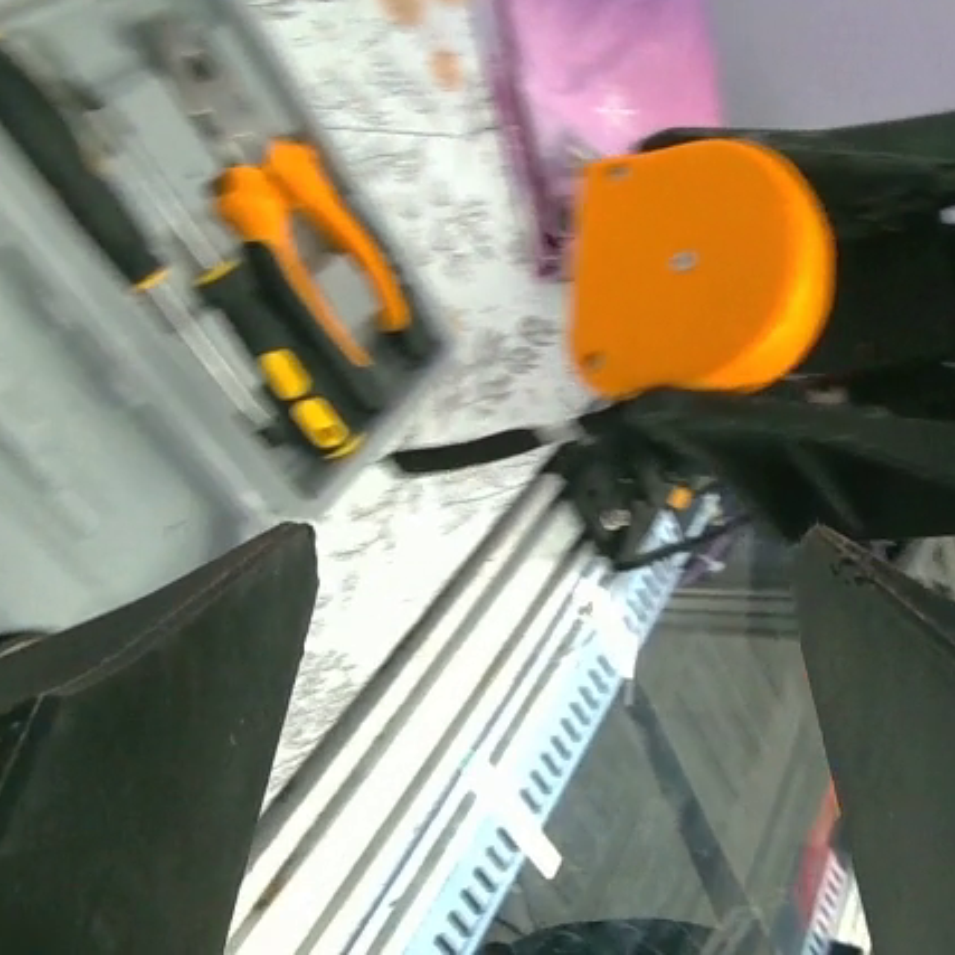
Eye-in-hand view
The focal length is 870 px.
If a vertical line is drawn on the image halfway between the orange-and-black pliers @ (273, 215) and the tape measure @ (701, 269), is the tape measure @ (701, 269) to its right or left?
[A] left
[B] right
-> B
Which direction, left or right in the image, do you nudge the orange-and-black pliers @ (273, 215) to move it farther from the black-and-orange screwdriver @ (54, 137)?
[A] right
[B] left
-> A
If the tape measure @ (701, 269) drifted to the right in the image, would it gain clearance from the black-and-orange screwdriver @ (54, 137)?
[A] yes
[B] no
-> A
Would it be accurate to say the tape measure @ (701, 269) is farther from the camera than the orange-and-black pliers @ (273, 215)?
[A] yes
[B] no
-> B
